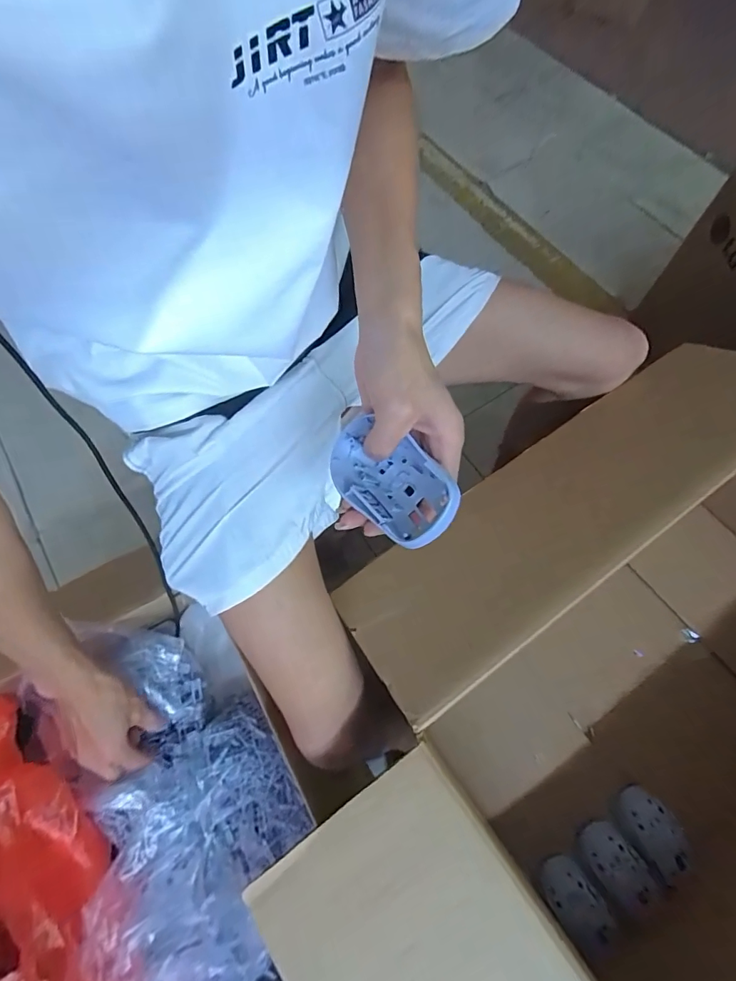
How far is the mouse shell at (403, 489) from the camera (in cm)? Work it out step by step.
Endpoints: (338, 436), (449, 527)
True size: about 10.2 cm
Size in the image = sqrt((449 - 338)^2 + (527 - 436)^2) = 144 px
Focal length: about 450 px
Depth = focal length * true size / size in the image = 450 * 10.2 / 144 = 31.9 cm
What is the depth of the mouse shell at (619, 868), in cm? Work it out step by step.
Endpoints: (584, 826), (648, 905)
True size: about 12.6 cm
Size in the image = sqrt((648 - 584)^2 + (905 - 826)^2) = 102 px
Depth = focal length * true size / size in the image = 450 * 12.6 / 102 = 55.6 cm
